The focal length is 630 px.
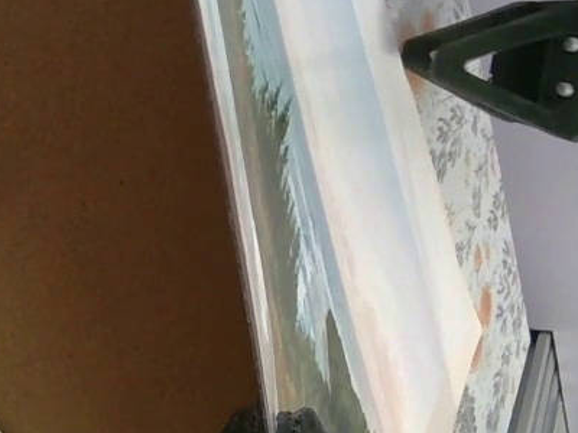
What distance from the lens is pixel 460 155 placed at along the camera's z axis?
0.428 m

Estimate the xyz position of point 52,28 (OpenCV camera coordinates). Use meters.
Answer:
(-0.055, -0.044, 0.143)

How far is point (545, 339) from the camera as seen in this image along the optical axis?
0.641m

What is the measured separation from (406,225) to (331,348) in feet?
0.357

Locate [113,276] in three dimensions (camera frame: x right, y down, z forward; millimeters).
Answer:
(-44, 15, 155)

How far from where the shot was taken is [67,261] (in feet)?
0.470

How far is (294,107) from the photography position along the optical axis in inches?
9.47

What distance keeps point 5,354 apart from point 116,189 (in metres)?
0.049

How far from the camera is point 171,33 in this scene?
0.590ft

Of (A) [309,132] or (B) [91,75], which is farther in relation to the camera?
(A) [309,132]

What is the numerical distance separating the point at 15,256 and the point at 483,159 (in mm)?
410

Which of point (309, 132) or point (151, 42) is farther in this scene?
point (309, 132)

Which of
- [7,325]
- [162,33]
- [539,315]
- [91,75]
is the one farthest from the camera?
[539,315]

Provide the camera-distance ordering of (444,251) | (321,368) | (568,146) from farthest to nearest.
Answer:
(568,146), (444,251), (321,368)

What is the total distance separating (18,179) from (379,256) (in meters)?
0.202

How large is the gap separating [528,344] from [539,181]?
148 millimetres

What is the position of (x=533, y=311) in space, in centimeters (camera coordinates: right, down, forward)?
(24.8, 9.6, 64.5)

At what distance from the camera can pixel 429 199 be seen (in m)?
0.370

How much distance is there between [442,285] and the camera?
0.382 metres

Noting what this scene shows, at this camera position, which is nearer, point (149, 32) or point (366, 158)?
point (149, 32)

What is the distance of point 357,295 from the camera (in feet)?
0.927

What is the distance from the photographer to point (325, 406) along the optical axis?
24.0 centimetres
